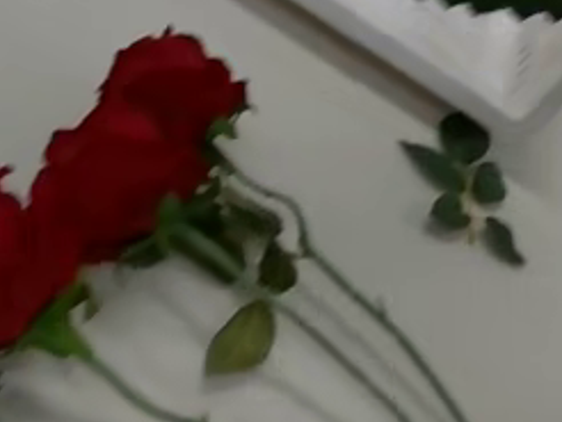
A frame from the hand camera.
**Question:** Supposing the image were spun a quarter turn four times, would the red flower at (113, 179) lie to the right or left of the green leaf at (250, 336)?
**Answer:** left

**Question:** Suppose a camera move to centre the red flower at (113, 179) is too large. Which side of centre will the red flower at (113, 179) end up on, left or right?
**Answer:** right

**Question:** A caption banner slides in from one edge of the photo. From which edge, top or bottom, must it come to cover the green leaf before the red flower at (113, 179)?
**Answer:** bottom

